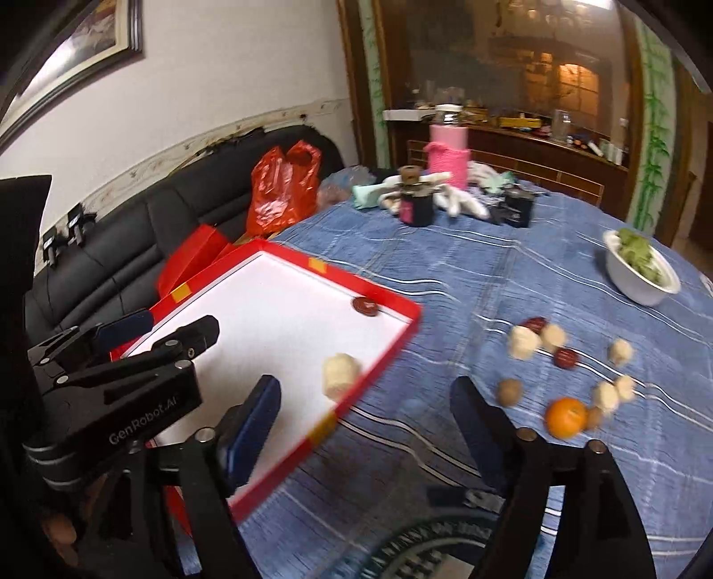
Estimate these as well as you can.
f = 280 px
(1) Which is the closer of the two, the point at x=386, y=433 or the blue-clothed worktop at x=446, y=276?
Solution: Of the point at x=386, y=433 and the blue-clothed worktop at x=446, y=276, the shallower in depth is the point at x=386, y=433.
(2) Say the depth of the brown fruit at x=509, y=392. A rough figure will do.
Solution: The estimated depth of the brown fruit at x=509, y=392 from the camera is 18 cm.
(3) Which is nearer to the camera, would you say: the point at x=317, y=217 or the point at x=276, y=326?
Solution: Of the point at x=317, y=217 and the point at x=276, y=326, nearest the camera position is the point at x=276, y=326.
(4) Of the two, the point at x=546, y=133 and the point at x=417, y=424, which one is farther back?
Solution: Of the point at x=546, y=133 and the point at x=417, y=424, the one sitting further away is the point at x=546, y=133.
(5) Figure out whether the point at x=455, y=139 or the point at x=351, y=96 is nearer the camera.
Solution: Between the point at x=351, y=96 and the point at x=455, y=139, the lens is nearest to the point at x=455, y=139.
